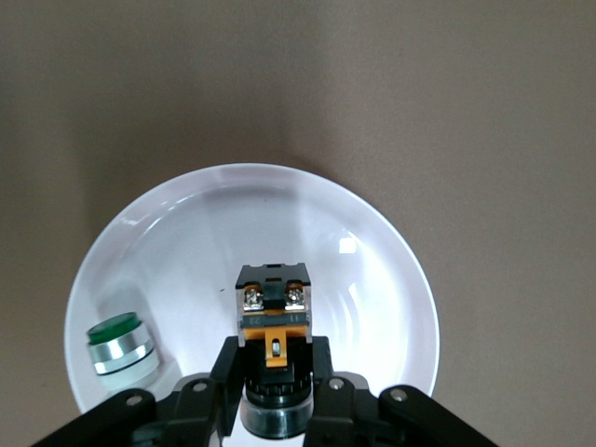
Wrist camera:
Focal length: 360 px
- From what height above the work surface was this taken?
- approximately 18.6 centimetres
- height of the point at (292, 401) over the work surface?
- approximately 5.9 centimetres
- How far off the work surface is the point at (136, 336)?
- approximately 2.2 centimetres
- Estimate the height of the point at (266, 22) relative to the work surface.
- approximately 0.0 centimetres
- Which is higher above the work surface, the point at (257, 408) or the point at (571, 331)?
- the point at (257, 408)
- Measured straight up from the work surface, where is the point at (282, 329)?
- approximately 5.9 centimetres
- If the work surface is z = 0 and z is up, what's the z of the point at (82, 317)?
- approximately 1.6 centimetres
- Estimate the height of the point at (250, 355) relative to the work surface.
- approximately 5.6 centimetres
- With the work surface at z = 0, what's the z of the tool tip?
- approximately 3.1 centimetres
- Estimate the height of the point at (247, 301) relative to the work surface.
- approximately 5.6 centimetres
